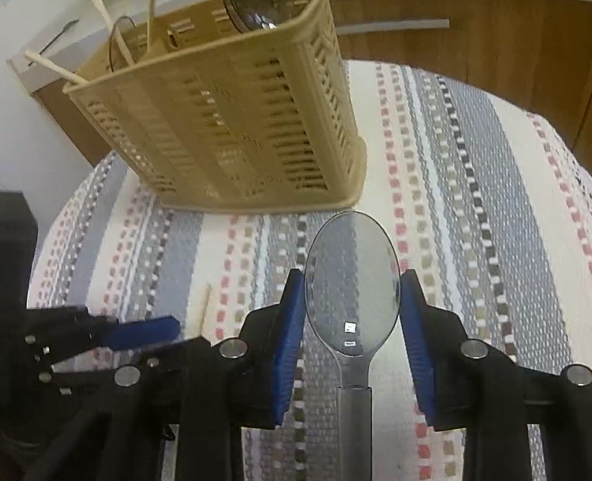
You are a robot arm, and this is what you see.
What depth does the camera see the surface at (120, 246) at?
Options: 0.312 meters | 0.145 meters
0.312 meters
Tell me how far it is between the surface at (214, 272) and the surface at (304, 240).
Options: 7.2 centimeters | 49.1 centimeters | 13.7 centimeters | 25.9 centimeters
7.2 centimeters
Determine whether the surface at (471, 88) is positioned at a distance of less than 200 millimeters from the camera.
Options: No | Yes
No
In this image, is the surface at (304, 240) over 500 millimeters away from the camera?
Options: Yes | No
No
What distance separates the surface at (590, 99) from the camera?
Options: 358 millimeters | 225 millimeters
358 millimeters
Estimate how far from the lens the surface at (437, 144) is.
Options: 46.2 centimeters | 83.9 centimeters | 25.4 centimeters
25.4 centimeters
